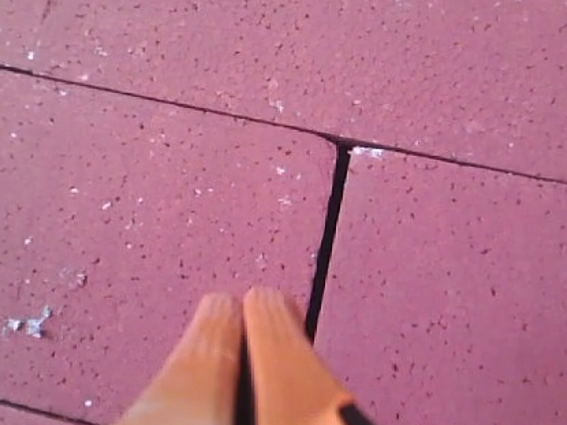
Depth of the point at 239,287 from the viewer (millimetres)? 246
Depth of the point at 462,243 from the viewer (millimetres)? 245
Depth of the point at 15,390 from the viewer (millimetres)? 243
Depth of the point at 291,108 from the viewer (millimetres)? 251
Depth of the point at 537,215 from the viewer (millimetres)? 244
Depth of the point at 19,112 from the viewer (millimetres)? 252
